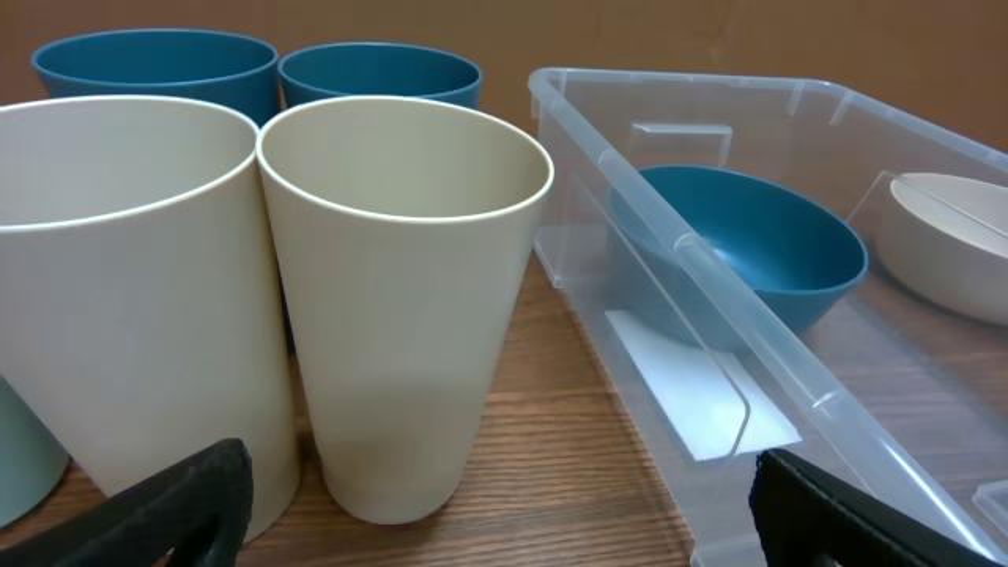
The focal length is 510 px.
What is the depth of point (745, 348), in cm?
16.1
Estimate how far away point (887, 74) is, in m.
0.649
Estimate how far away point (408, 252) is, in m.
0.130
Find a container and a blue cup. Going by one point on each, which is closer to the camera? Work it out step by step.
Container: pixel (873, 392), depth ≈ 32.6 cm
Blue cup: pixel (208, 65), depth ≈ 24.9 cm
Comparison: 24.9 < 32.6
Answer: blue cup
